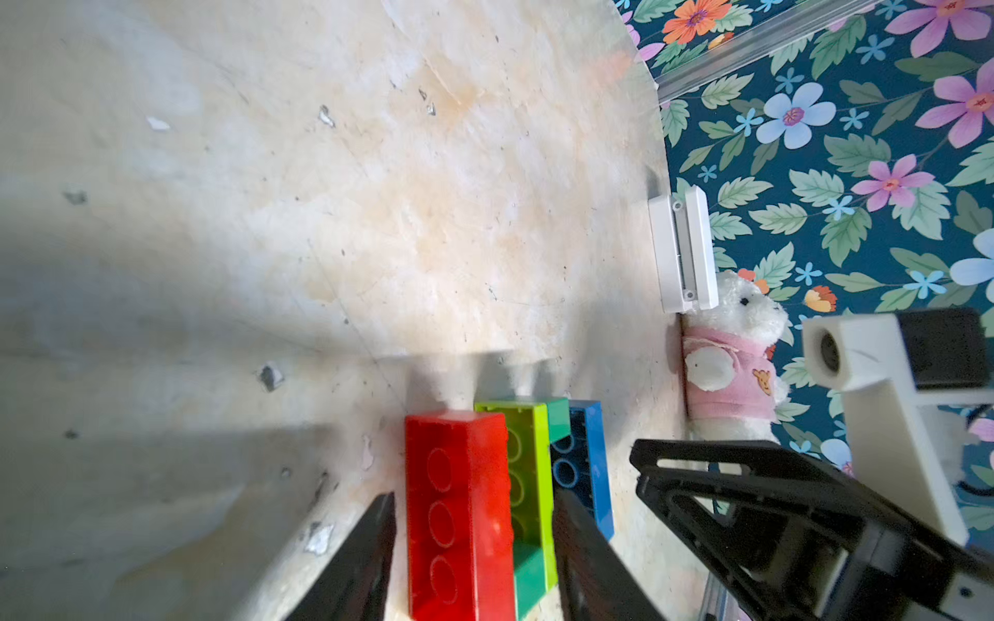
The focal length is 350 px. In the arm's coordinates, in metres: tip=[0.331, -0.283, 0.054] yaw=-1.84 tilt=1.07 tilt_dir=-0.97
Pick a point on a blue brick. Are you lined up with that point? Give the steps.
Blue brick: at (578, 454)
Where the gripper would land if lowered vertically: (392, 489)
Offset right in the picture: about 0.085 m
Offset up in the picture: about 0.006 m
Picture right, in the arm's axes = (cos(yaw), sin(yaw)) = (cos(-1.84), sin(-1.84)) = (-0.266, -0.964)
Picture up, in the arm's axes = (-sin(yaw), cos(yaw)) = (0.964, -0.266)
Move = offset right * picture right + offset up * picture up = 0.085 * (-0.266, -0.964) + 0.006 * (0.964, -0.266) = (-0.017, -0.084) m
Goal = tip + move = (0.331, -0.283) + (-0.017, -0.084) = (0.314, -0.367) m
Length of the move = sqrt((-0.017)^2 + (-0.084)^2) = 0.086 m
Lined up (within 0.02 m)? 0.086 >= 0.02, so no
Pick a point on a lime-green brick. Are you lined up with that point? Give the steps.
Lime-green brick: at (529, 462)
Where the gripper would land if lowered vertically: (392, 489)
Offset right in the picture: about 0.044 m
Offset up in the picture: about 0.006 m
Picture right, in the arm's axes = (cos(yaw), sin(yaw)) = (cos(-1.84), sin(-1.84)) = (-0.266, -0.964)
Picture up, in the arm's axes = (-sin(yaw), cos(yaw)) = (0.964, -0.266)
Move = offset right * picture right + offset up * picture up = 0.044 * (-0.266, -0.964) + 0.006 * (0.964, -0.266) = (-0.006, -0.044) m
Goal = tip + move = (0.331, -0.283) + (-0.006, -0.044) = (0.325, -0.327) m
Length of the move = sqrt((-0.006)^2 + (-0.044)^2) = 0.044 m
Lined up (within 0.02 m)? 0.044 >= 0.02, so no
